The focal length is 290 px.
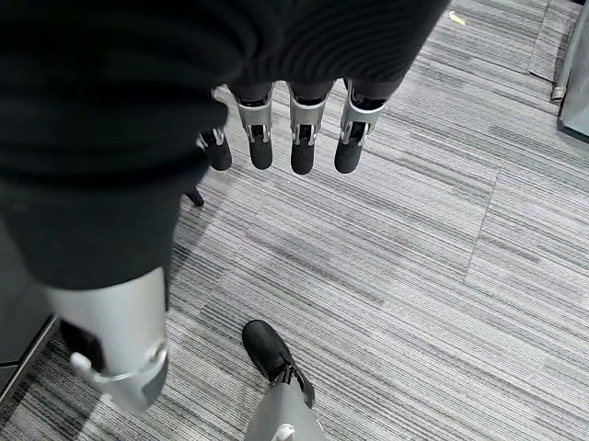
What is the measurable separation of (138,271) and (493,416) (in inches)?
26.17

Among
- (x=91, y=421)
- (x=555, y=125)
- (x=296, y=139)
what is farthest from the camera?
(x=555, y=125)

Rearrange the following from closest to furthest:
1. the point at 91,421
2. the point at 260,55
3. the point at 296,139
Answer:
the point at 260,55 → the point at 296,139 → the point at 91,421

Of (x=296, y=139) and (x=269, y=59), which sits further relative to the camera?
(x=296, y=139)

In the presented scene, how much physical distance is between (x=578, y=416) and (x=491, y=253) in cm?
31.2

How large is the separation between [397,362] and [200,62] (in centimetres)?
59.5

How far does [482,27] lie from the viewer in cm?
81.2

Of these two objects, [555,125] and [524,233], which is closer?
[524,233]

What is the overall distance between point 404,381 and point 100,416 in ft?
1.842

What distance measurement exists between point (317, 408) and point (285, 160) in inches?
20.75

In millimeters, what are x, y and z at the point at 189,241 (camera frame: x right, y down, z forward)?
(-205, 15, 647)

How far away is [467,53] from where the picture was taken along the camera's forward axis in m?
0.781

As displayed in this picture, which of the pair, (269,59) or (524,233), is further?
(524,233)

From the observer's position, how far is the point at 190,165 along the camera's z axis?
0.065 meters

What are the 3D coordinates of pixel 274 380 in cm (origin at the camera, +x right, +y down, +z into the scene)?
(-1.1, 24.5, 48.7)

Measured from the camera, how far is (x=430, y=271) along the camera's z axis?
1.931 ft

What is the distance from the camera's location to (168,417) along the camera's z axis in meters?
0.534

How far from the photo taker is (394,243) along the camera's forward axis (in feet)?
2.013

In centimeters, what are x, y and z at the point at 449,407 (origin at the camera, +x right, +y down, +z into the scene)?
(29.3, 30.2, 50.8)

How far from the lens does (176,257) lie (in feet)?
2.084

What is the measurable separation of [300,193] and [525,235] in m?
0.475

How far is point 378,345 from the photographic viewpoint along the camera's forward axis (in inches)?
21.53

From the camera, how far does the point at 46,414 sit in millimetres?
542
